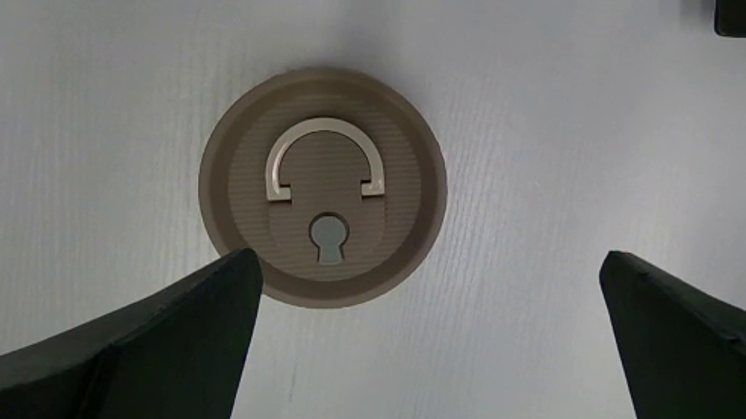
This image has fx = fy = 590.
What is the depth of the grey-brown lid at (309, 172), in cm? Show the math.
Physical size ≈ 11.4 cm
Edges: (233, 104), (415, 268)
Size in pixels = √((415 - 233)² + (268 - 104)²) = 245 px
Distance from the camera = focal length × physical size / size in pixels = 590 × 11.4 / 245 = 27.5 cm
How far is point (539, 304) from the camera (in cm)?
32.4
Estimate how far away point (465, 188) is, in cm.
30.5
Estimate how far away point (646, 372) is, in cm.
12.2
